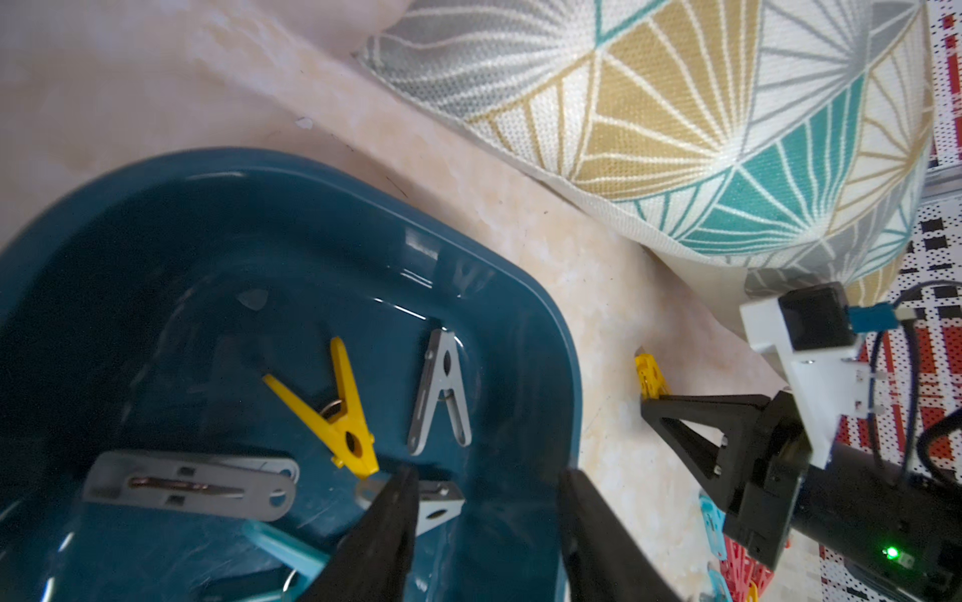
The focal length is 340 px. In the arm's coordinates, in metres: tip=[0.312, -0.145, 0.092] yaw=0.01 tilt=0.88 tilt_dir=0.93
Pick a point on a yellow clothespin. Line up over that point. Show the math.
Yellow clothespin: pixel (342, 431)
Where the gripper would land: (388, 442)
Gap right in the image: about -0.023 m
Gap up in the image: about 0.008 m
Image right, in the arm's axes = (cos(yaw), sin(yaw)) = (cos(0.01), sin(0.01)) = (1.000, 0.010)
Image up, in the arm's axes = (-sin(yaw), cos(yaw)) = (-0.010, 1.000)
Move = gap right * image right + gap up * image up = -0.023 * (1.000, 0.010) + 0.008 * (-0.010, 1.000) = (-0.023, 0.008) m
Target = tip + move = (0.312, -0.145) + (-0.023, 0.008) = (0.289, -0.137) m
Length of the move = sqrt((-0.023)^2 + 0.008^2) = 0.024 m
Lined up to begin with (within 0.02 m)? 0.024 >= 0.02, so no
